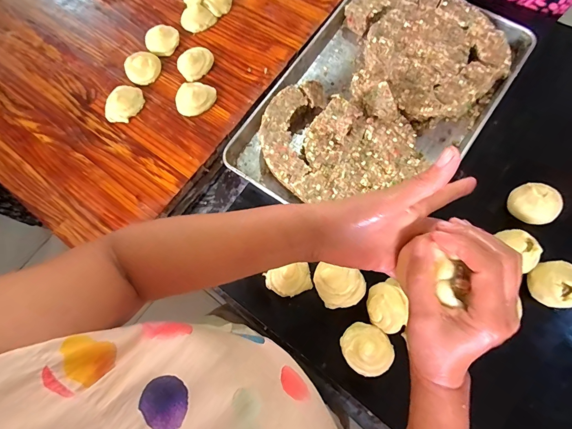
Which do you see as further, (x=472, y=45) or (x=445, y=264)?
(x=472, y=45)

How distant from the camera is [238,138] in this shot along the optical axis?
68.5 cm

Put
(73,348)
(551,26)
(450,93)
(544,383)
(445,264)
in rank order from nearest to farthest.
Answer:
1. (73,348)
2. (445,264)
3. (544,383)
4. (450,93)
5. (551,26)

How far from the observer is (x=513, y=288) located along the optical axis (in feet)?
0.775

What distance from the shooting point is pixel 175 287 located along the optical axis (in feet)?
1.059

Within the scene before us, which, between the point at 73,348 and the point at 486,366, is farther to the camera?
the point at 486,366

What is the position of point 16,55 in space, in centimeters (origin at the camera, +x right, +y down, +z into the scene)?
(-73.4, -43.5, 88.6)

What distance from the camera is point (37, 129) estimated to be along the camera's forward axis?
763 millimetres

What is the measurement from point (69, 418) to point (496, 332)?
0.275 meters

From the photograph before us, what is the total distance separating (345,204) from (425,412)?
0.190 metres

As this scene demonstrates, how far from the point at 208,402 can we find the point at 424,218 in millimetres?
228

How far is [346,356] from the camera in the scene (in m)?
0.569

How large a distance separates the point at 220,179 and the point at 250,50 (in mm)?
310

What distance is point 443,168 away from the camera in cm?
22.8

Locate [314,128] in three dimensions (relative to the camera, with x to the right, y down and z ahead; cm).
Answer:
(5.6, -17.3, 65.0)

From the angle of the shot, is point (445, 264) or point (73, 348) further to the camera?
point (445, 264)

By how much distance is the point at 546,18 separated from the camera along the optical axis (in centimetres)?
82.1

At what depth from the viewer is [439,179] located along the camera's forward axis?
0.753 feet

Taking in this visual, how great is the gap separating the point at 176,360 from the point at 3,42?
1065 mm

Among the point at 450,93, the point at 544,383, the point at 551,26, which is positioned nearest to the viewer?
the point at 544,383

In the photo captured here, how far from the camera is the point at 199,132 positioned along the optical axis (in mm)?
706

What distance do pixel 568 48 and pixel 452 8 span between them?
0.326 meters

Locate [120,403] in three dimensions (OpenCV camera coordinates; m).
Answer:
(-0.103, 0.118, 0.202)
